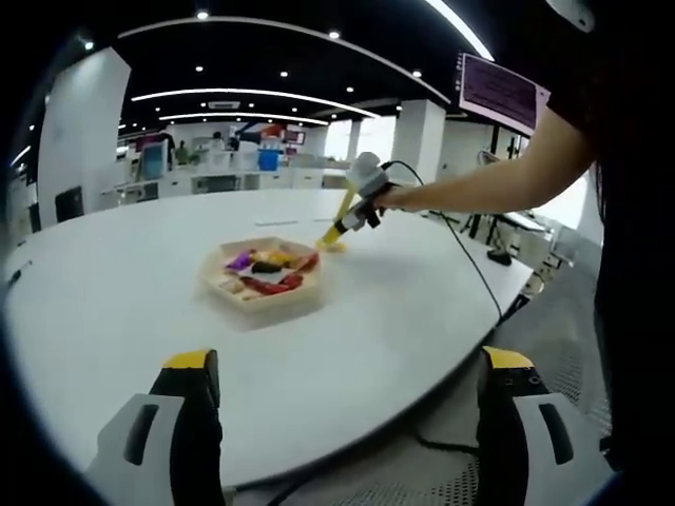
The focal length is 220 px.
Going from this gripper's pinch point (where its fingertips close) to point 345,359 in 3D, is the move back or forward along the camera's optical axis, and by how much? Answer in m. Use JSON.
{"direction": "forward", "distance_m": 0.105}

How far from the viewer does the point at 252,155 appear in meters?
2.21

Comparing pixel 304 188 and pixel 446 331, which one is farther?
pixel 304 188

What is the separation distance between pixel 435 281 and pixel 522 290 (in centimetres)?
29.5

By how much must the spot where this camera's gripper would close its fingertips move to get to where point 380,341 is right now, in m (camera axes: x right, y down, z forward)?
(0.045, 0.057, 0.140)

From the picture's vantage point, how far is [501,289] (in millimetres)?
425

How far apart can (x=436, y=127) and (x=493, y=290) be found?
4.44m

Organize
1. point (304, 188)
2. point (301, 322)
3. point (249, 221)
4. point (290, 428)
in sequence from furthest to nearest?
point (304, 188)
point (249, 221)
point (301, 322)
point (290, 428)

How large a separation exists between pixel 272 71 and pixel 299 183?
294.0cm

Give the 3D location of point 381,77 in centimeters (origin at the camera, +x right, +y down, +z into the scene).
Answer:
(63.7, -325.5, 306.3)

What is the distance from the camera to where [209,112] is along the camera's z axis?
14.445 ft

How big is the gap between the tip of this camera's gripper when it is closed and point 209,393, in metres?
0.08

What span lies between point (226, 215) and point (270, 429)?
0.66m

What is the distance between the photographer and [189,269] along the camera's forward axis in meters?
0.34

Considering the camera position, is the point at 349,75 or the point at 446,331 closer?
the point at 446,331

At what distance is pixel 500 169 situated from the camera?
271mm

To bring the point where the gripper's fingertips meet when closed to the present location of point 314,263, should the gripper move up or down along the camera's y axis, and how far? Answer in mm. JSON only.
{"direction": "up", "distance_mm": 38}

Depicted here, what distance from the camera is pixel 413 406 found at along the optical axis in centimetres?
18.3

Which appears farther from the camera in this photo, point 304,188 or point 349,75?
point 349,75

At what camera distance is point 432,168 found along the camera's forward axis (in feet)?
13.26

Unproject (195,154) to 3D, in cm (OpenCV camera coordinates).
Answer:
(-388.4, -261.2, 432.5)

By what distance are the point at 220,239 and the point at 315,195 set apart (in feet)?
2.29

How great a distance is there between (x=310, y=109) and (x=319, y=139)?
1045 mm

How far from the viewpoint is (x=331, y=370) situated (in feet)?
0.70

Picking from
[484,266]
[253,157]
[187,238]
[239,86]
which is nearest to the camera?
[187,238]

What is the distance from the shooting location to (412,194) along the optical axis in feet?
1.26

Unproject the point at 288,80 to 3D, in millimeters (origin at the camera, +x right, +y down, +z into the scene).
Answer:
(-1232, -3727, 3531)
